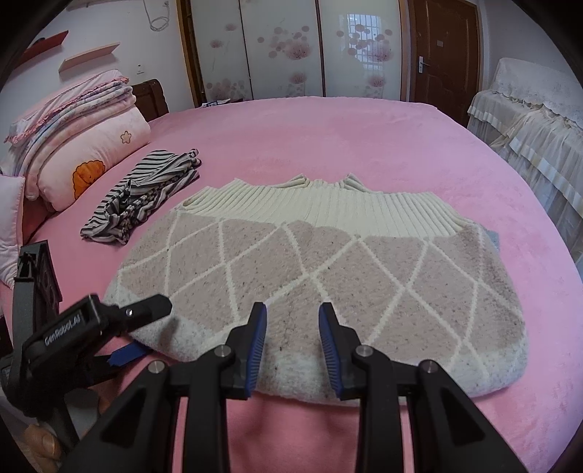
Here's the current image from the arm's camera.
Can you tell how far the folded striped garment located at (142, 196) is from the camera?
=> About 0.336 m
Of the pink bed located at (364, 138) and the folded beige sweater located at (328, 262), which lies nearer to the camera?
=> The folded beige sweater
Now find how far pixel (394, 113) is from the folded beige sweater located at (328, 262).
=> About 0.931 m
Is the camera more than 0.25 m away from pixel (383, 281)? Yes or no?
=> No
